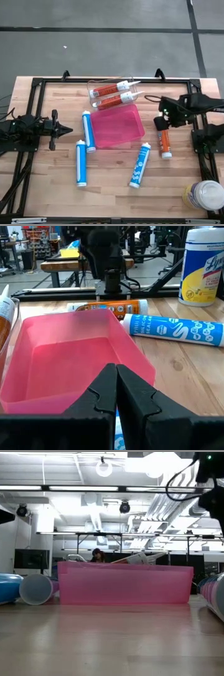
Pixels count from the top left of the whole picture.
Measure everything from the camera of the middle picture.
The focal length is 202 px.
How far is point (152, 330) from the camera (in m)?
0.447
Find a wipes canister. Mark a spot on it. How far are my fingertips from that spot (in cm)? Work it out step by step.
Where the fingertips would meet: pixel (119, 375), depth ≈ 11.0 cm
Wipes canister: pixel (204, 264), depth ≈ 57.3 cm
Forward = object depth - fingertip depth = 57.3 - 11.0 = 46.3 cm
Right of the fingertips ≈ 28.5 cm
Down from the fingertips ≈ -23.6 cm
Total distance = √(forward² + right² + down²) = √(46.3² + 28.5² + (-23.6)²) = 59.3 cm
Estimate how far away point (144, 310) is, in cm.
55.3
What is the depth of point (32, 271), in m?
4.957
